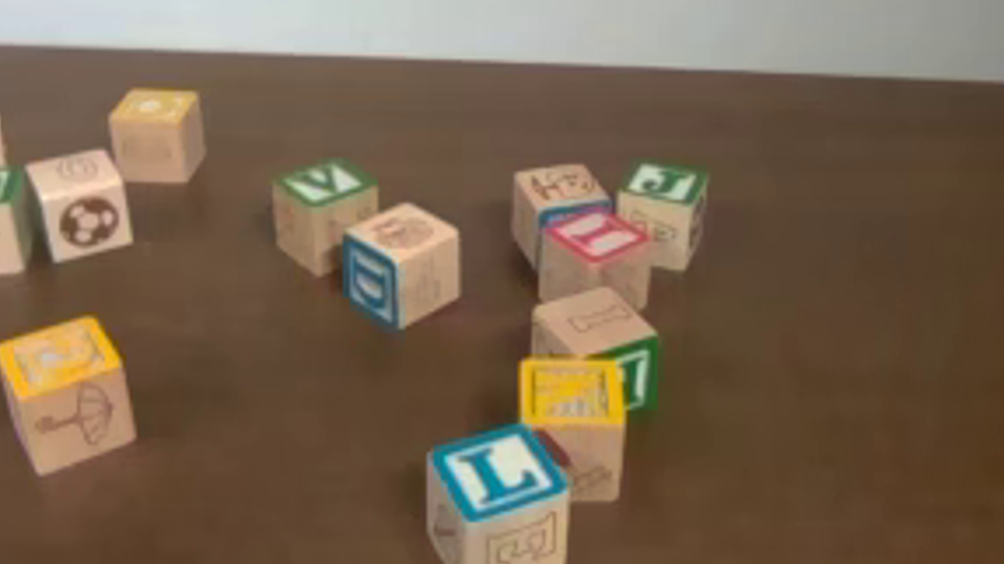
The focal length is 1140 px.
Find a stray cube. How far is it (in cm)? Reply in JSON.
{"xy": [498, 509], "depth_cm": 29.3}
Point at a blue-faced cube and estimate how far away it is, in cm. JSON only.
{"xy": [400, 246], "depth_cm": 40.1}
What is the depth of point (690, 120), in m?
0.574
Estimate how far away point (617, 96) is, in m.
0.595
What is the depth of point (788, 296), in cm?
44.1
